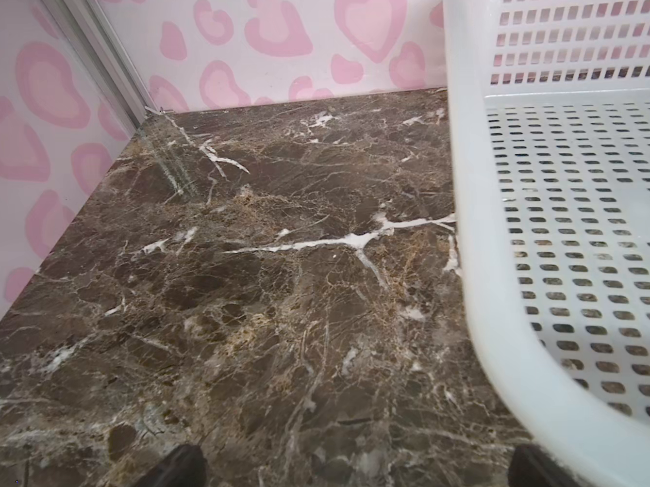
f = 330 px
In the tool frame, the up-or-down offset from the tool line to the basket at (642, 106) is 83 millimeters up.
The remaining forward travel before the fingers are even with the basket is 249 millimeters.
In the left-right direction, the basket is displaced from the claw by 246 millimeters right.
